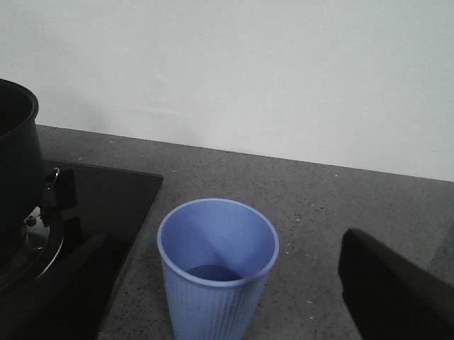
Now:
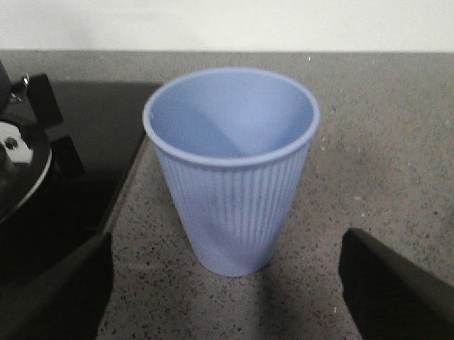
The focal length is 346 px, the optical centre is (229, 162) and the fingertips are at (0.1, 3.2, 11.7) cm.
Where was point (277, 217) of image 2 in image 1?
[243, 320]
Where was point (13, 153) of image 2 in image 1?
[31, 228]
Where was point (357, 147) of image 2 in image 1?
[314, 255]
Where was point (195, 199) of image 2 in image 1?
[186, 304]
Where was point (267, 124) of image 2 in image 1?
[243, 242]
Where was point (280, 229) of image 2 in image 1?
[245, 326]
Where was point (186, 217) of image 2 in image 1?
[175, 313]
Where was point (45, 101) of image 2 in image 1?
[66, 189]
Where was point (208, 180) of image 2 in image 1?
[197, 292]
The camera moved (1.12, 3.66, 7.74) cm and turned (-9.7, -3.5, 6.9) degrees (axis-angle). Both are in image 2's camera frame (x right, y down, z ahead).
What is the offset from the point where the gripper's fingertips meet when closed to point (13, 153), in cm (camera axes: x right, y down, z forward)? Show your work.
Match in image 1: (31, 228)
Lens distortion: small
With the camera's turn undone = (31, 228) rotated by (9.7, 3.5, -6.9) degrees = (67, 188)
Shift in x = 67 - 13 = 54 px
Pixels from centre = 67 - 229 = -162 px
Depth = (focal length * move right - pixels from centre * move ahead) / shift = (346 * 1.12 - (-162) * 7.74) / 54 = (387.52 - (-1253.88)) / 54 = 1641.4 / 54 = 30.4 cm
Right of the camera ~ -18.7 cm
Down from the camera ~ -0.8 cm
Offset = (right, down, depth) - fingertips = (-18.7, -0.8, 30.4) - (0.1, 3.2, 11.7) = (-18.8, -4.0, 18.7) cm
Between the fingers? no
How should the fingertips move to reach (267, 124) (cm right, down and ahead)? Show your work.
Match in image 1: (243, 242)
Lens distortion: small
With the camera's turn undone = (243, 242) rotated by (9.7, 3.5, -6.9) degrees = (270, 179)
Shift in y = 179 - 124 = 55 px
Pixels from centre = 179 - 162 = 17 px
Depth = (focal length * move down - pixels from centre * move ahead) / shift = (346 * 3.66 - 17 * 7.74) / 55 = (1266.36 - 131.58) / 55 = 1134.78 / 55 = 20.6 cm
Right of the camera = (x - centre x) * depth / focal length = (267 - 229) * 20.6 / 346 = 2.3 cm
Down from the camera = (y - centre y) * depth / focal length = (124 - 162) * 20.6 / 346 = -2.3 cm
Offset = (right, down, depth) - fingertips = (2.3, -2.3, 20.6) - (0.1, 3.2, 11.7) = (2.2, -5.5, 8.9) cm
Between the fingers? no
